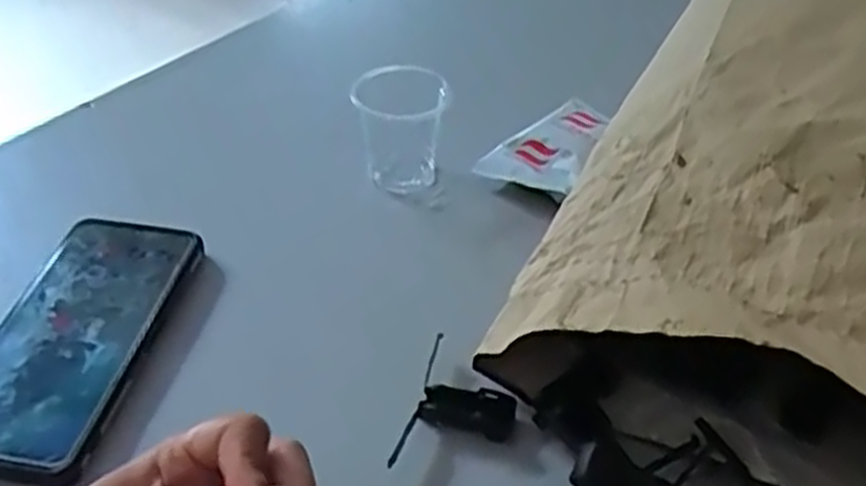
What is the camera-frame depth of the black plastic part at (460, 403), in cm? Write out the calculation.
Opposite edges: (442, 332), (388, 468)
Physical span across the view ≈ 7.0 cm
Span in pixels = √((442 − 388)² + (468 − 332)²) = 146 px
Focal length ≈ 840 px
Depth = focal length × physical span / span in pixels = 840 × 7.0 / 146 = 40.3 cm
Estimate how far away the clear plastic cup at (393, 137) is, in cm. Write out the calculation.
Opposite edges: (399, 65), (399, 195)
Physical span across the view ≈ 8.3 cm
Span in pixels = 195 − 65 = 130 px
Depth = focal length × physical span / span in pixels = 840 × 8.3 / 130 = 53.6 cm
